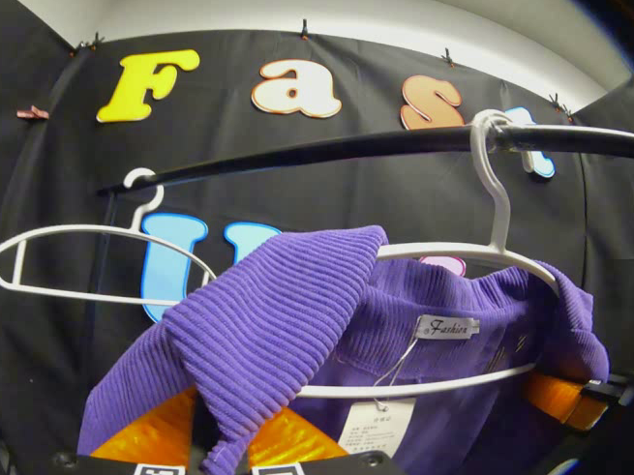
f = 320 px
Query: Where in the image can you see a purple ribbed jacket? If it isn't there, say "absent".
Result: <268, 323>
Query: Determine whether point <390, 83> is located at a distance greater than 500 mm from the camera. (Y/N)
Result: Y.
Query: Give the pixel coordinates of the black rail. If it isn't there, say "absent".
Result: <335, 150>
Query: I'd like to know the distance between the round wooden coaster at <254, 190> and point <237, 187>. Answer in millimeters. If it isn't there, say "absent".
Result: absent
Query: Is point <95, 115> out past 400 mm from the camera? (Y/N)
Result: Y.
